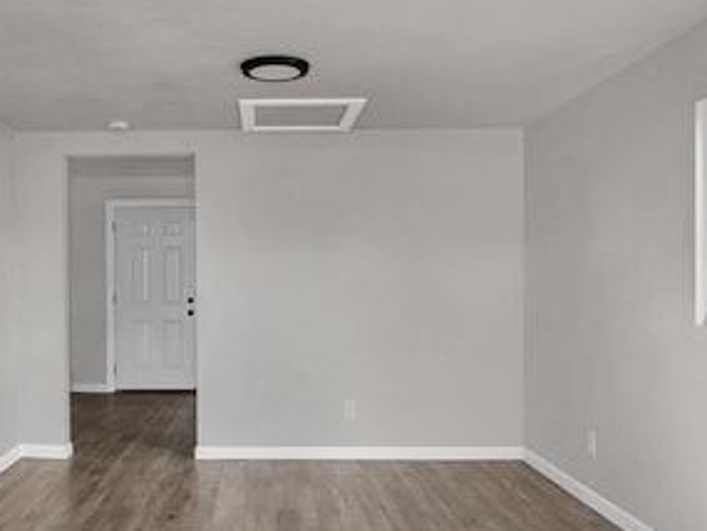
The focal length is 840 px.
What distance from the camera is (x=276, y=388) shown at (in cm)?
563

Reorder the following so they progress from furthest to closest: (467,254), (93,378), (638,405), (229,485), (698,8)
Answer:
1. (93,378)
2. (467,254)
3. (229,485)
4. (638,405)
5. (698,8)

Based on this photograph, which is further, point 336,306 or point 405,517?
point 336,306

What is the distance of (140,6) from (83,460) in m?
3.48

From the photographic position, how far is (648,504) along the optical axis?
400cm

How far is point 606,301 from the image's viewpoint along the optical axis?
454 cm

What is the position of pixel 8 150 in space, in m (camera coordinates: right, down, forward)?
(-2.28, -0.76, 5.35)

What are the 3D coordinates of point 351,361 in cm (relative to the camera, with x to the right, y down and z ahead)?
(-3, 64, 567)

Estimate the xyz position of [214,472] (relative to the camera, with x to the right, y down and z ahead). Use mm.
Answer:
(-883, 1309, 5199)

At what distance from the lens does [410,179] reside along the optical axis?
5746 millimetres

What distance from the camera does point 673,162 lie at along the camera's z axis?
3875 millimetres

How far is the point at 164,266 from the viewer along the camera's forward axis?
9125 mm

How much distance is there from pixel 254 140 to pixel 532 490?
278 cm

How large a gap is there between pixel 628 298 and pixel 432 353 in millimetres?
1712

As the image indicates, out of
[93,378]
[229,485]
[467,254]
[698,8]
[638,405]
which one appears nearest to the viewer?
[698,8]

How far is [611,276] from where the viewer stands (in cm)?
449

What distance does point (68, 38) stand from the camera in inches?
136

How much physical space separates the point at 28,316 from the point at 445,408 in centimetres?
288

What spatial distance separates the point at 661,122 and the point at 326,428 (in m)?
2.85

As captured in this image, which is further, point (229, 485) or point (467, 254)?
point (467, 254)

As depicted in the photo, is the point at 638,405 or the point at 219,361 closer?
the point at 638,405

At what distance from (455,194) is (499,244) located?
445 millimetres

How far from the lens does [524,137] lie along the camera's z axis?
5819 mm
